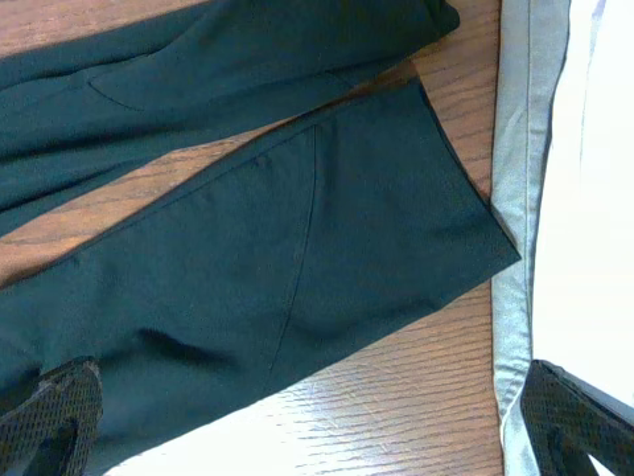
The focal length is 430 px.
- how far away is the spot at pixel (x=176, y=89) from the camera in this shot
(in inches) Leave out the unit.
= 9.9
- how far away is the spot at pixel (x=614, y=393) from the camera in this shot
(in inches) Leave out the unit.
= 8.9
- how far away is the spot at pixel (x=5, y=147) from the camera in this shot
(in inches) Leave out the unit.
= 10.2
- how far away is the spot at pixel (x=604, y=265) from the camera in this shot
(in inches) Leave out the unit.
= 9.0
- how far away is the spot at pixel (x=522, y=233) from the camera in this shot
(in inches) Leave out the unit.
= 9.3
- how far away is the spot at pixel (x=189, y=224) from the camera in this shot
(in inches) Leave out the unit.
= 10.0
